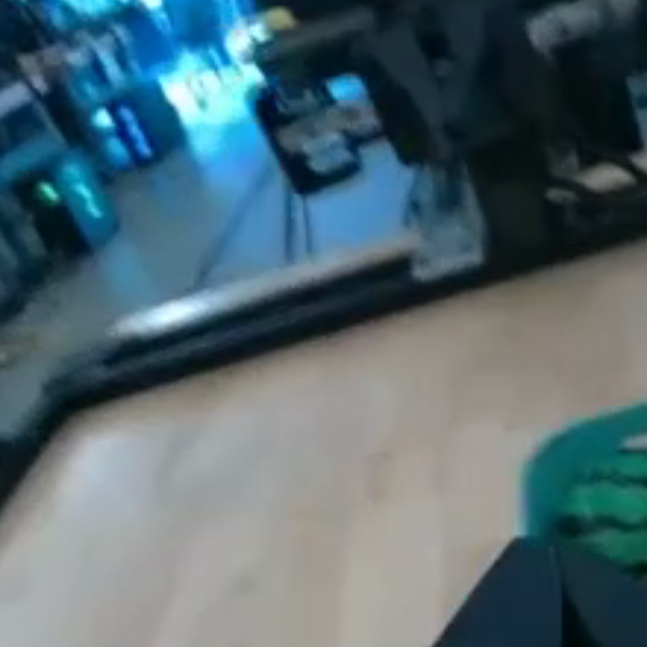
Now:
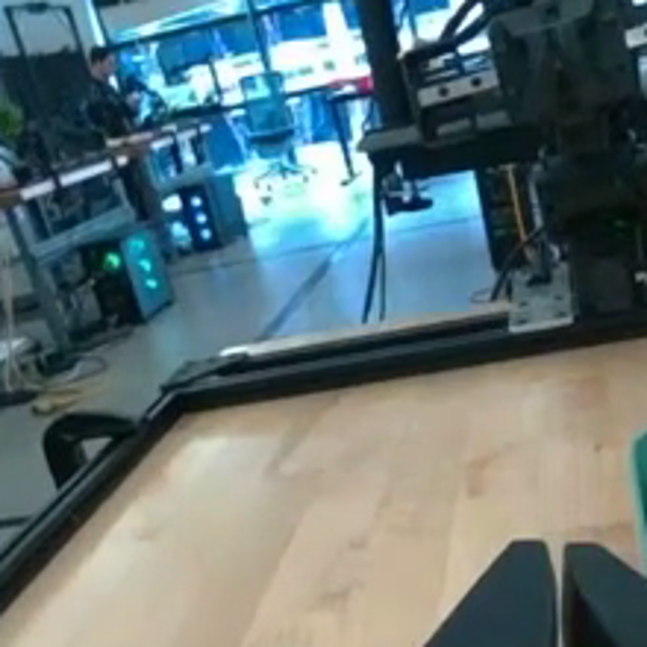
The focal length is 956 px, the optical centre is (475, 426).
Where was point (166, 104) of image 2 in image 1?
[76, 9]
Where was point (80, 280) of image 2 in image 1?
[19, 217]
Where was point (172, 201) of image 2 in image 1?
[102, 117]
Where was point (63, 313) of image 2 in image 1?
[7, 253]
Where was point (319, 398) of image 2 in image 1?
[216, 378]
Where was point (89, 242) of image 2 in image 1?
[20, 175]
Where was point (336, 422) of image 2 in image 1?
[233, 409]
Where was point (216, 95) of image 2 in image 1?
out of view
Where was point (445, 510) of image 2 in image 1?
[343, 527]
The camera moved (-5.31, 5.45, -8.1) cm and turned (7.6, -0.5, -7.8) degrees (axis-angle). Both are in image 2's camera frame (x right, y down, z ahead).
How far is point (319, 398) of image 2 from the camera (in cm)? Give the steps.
Same point in image 1: (216, 378)
Lens distortion: small
With the camera's turn undone = (216, 378) rotated by (-7.6, 0.5, 7.8) degrees = (225, 470)
Disparity in x = 225 - 319 = -94 px
Pixels from centre = 225 - 475 = -250 px
Depth = (focal length * move right - pixels from centre * move ahead) / disparity = (956 * (-5.31) - (-250) * (-8.1)) / (-94) = (-5076.36 - 2025) / (-94) = -7101.36 / (-94) = 75.5 cm
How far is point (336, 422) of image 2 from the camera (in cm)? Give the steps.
Same point in image 1: (233, 409)
Lens distortion: small
With the camera's turn undone = (233, 409) rotated by (-7.6, 0.5, 7.8) degrees = (237, 503)
Disparity in x = 237 - 336 = -99 px
Pixels from centre = 237 - 475 = -238 px
Depth = (focal length * move right - pixels from centre * move ahead) / disparity = (956 * (-5.31) - (-238) * (-8.1)) / (-99) = (-5076.36 - 1927.8) / (-99) = -7004.16 / (-99) = 70.7 cm
